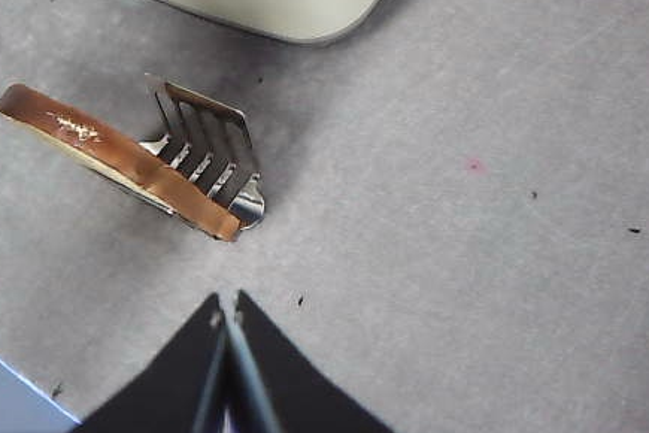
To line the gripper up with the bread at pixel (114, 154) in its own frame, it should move 5.5 centimeters left and 3.3 centimeters down.
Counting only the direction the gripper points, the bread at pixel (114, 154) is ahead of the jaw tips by 19.9 centimeters.
